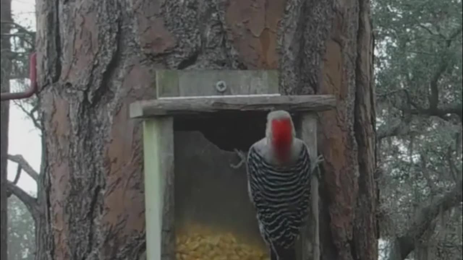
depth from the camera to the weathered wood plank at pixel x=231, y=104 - 1.31 meters
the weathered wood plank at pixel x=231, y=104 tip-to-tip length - 0.23 meters
